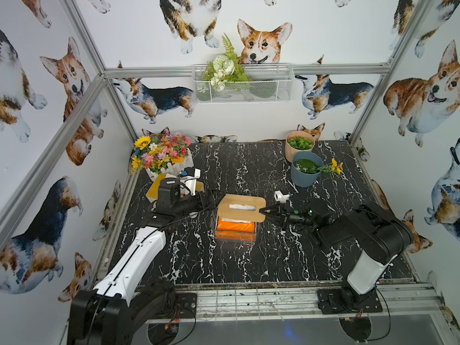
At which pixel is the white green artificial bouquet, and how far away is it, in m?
(223, 68), 0.801 m
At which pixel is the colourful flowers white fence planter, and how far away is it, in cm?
(163, 152), 96.3 cm
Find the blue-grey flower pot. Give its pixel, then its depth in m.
(304, 171), 1.031 m
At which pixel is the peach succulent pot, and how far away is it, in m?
(295, 141), 1.069 m
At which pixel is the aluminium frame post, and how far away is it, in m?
(389, 68), 0.935 m
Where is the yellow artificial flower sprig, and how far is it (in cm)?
(332, 167), 93.3 cm
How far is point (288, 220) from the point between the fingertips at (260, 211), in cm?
10.3
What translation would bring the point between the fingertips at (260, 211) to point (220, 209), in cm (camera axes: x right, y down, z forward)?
-14.0, -0.5, 0.0
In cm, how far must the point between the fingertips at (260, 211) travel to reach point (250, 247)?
17.2
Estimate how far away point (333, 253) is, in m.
0.86
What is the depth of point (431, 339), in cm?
71.8
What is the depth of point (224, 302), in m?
0.76
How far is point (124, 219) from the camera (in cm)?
96.7
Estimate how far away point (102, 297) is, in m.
0.41
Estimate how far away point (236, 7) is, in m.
0.79
